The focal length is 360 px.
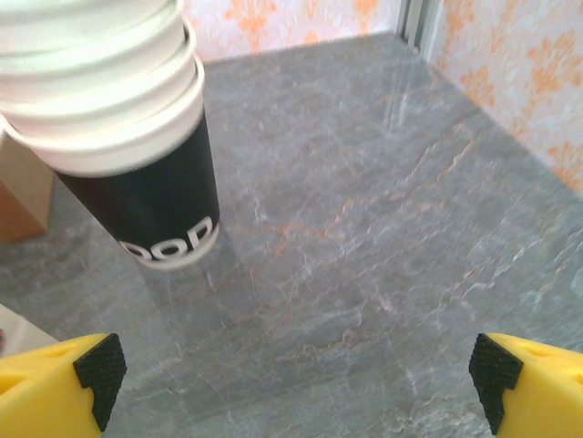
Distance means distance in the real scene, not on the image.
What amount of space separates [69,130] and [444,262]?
0.680ft

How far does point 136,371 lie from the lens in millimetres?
185

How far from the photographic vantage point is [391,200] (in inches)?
10.09

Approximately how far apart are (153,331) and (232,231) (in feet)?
0.26

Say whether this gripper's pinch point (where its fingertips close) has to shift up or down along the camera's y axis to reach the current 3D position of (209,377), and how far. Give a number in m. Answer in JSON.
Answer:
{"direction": "down", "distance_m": 0.048}

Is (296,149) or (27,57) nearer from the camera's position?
(27,57)

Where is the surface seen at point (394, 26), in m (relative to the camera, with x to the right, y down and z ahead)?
(0.131, -0.248, 0.465)

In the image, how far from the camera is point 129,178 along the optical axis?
0.16m

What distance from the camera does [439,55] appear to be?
0.44 m

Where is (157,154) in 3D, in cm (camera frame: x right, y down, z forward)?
(-6.0, -2.6, 15.3)

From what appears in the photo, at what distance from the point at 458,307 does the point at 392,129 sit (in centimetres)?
16.8

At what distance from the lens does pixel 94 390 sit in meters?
0.08

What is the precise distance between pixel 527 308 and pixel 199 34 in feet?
1.35

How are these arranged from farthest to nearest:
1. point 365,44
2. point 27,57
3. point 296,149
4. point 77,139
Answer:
1. point 365,44
2. point 296,149
3. point 77,139
4. point 27,57

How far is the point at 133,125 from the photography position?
137 millimetres

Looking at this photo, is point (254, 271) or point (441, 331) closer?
point (441, 331)

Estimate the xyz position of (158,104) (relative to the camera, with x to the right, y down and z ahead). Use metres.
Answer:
(-0.054, -0.044, 0.139)

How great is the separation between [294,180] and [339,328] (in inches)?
4.75

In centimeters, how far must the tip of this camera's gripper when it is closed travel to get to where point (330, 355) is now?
10.3

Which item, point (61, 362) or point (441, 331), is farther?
point (441, 331)

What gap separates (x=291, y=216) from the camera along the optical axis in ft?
0.82

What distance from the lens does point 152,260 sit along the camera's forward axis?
217 millimetres

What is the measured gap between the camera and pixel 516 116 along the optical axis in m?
0.35

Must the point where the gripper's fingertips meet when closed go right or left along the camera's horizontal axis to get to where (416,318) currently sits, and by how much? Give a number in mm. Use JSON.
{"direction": "right", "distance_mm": 68}

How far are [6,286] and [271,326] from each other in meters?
0.17

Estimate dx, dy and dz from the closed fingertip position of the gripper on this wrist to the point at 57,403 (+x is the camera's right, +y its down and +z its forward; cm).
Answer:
(-4.8, 0.2, -2.3)

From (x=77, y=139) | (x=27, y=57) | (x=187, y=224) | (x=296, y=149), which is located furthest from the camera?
(x=296, y=149)
